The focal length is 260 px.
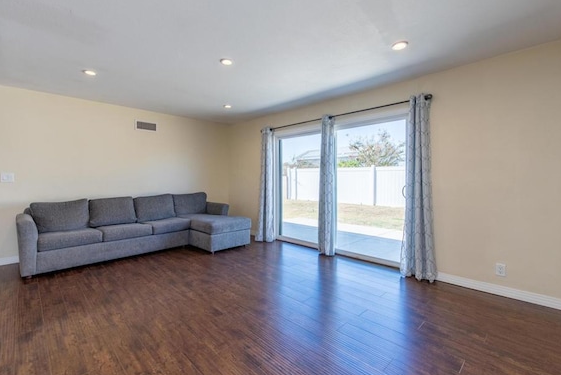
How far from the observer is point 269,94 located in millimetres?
3977

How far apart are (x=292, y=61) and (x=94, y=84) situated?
2.66 metres

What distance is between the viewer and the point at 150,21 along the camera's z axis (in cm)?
207

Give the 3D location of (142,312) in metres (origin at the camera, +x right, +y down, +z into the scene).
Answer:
(-1.26, 1.14, 2.32)

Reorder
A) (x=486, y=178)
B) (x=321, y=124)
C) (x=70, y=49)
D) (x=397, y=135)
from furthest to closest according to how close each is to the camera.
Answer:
(x=321, y=124) > (x=397, y=135) > (x=486, y=178) > (x=70, y=49)

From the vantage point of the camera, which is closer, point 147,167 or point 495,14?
point 495,14

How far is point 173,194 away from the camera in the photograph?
5.18 meters

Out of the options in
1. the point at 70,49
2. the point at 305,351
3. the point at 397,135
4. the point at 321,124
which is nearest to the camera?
the point at 305,351

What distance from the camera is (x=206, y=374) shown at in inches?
63.0

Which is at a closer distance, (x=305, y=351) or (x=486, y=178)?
(x=305, y=351)

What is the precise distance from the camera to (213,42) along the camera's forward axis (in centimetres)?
242

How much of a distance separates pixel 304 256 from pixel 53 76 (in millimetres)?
4106

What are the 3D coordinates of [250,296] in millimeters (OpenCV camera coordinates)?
(-316, 1131, 2708)

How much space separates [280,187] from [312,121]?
1452 mm

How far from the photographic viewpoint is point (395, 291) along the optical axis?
115 inches

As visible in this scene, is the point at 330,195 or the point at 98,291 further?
the point at 330,195

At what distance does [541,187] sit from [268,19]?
9.70ft

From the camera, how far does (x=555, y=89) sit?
8.52 feet

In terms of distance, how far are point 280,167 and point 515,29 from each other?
3.67 metres

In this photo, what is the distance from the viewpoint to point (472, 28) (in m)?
2.31

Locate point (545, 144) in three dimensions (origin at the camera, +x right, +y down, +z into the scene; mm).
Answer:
(2498, -403, 2641)

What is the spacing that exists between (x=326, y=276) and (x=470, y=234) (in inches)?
65.8

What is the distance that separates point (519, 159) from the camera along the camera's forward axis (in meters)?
2.77
